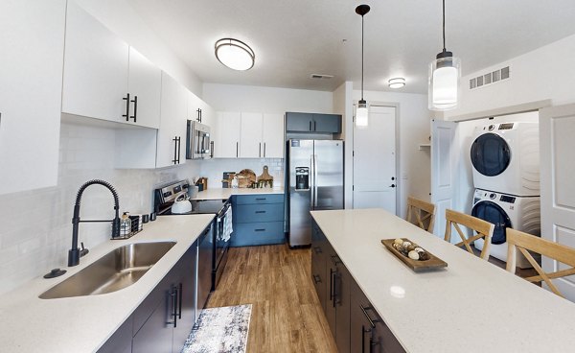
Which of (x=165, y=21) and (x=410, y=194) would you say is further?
(x=410, y=194)

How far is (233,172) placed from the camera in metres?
3.86

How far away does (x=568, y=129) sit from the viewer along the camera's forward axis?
6.66ft

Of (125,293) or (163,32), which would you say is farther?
(163,32)

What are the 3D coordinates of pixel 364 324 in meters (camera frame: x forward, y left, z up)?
(0.98, -0.36, -0.69)

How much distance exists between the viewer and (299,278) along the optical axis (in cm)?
253

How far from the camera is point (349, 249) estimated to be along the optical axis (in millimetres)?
1356

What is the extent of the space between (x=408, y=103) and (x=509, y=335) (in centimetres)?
416

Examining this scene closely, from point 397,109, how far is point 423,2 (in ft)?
8.20

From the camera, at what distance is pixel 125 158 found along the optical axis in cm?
166

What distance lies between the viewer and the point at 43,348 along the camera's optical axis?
67 cm

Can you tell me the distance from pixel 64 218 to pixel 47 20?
40.6 inches

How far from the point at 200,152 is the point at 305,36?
5.84 ft

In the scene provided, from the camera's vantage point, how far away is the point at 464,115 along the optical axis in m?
3.23

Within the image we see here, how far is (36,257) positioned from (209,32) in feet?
7.44

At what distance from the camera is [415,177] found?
4.03 m

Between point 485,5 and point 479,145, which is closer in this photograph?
point 485,5

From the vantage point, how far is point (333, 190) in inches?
135

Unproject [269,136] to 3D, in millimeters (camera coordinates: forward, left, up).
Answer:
(3611, 305, 685)

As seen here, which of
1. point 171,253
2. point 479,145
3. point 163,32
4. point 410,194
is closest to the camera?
point 171,253

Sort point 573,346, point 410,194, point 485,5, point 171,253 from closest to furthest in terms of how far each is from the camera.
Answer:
1. point 573,346
2. point 171,253
3. point 485,5
4. point 410,194

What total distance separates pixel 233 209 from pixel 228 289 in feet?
4.01

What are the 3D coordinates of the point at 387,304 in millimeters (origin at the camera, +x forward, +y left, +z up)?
(850, -406, -518)
